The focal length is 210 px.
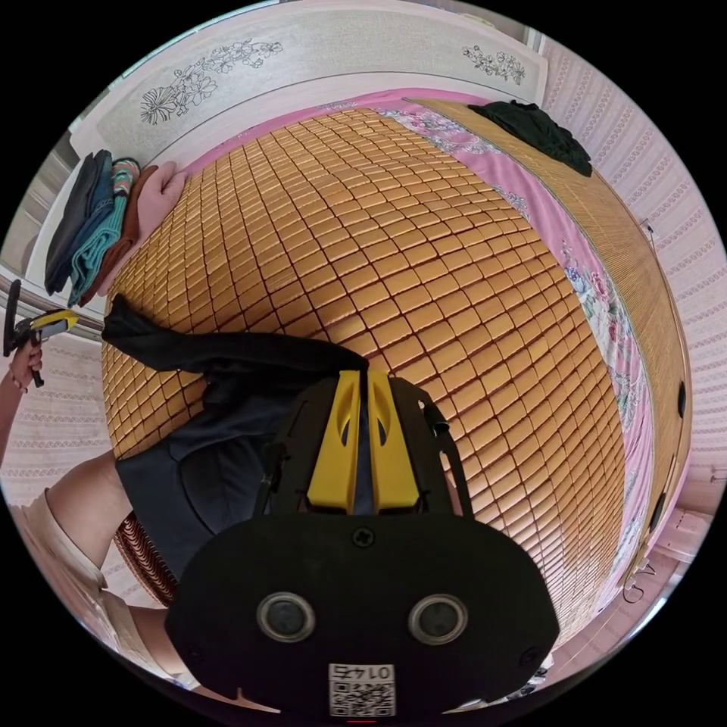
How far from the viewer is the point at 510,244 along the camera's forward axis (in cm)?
25.2

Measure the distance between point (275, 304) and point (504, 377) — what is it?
0.993 ft

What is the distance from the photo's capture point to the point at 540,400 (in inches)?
8.89

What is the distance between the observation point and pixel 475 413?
0.227m

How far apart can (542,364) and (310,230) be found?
1.246 ft

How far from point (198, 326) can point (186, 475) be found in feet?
0.701

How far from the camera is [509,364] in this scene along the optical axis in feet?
0.760

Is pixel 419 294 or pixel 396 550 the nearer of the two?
pixel 396 550

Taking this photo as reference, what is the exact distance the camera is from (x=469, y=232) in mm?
252

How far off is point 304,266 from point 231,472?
0.906 ft

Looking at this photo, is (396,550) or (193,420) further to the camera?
(193,420)

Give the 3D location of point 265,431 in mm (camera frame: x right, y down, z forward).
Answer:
(-112, 71, 227)

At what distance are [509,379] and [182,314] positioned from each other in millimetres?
480

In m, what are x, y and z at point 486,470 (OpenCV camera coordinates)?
(0.154, 0.123, 0.219)

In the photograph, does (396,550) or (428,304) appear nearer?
(396,550)

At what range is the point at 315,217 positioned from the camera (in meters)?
0.269

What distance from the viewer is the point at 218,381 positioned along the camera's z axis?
9.06 inches

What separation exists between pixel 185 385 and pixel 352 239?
310 mm

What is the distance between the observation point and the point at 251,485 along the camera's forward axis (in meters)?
0.209

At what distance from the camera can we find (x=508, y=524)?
8.06 inches

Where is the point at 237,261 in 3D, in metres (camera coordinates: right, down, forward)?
(-0.188, -0.165, 0.267)
